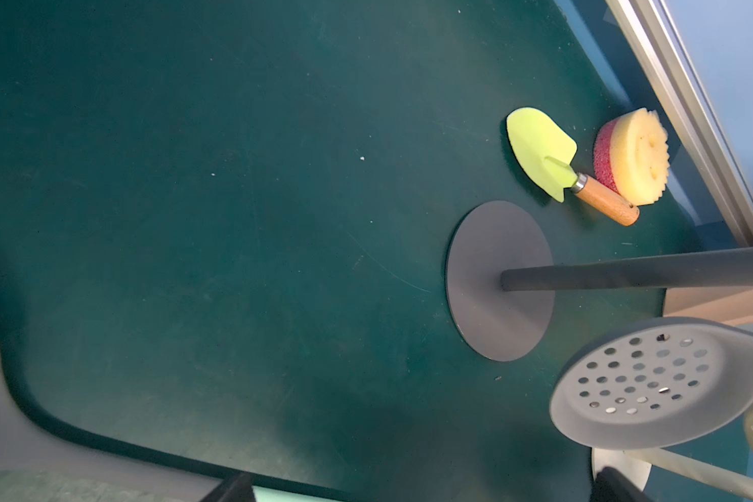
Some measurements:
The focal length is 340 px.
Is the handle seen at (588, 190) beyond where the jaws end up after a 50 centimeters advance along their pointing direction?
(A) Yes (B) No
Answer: B
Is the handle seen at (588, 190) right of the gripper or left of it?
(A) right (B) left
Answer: A
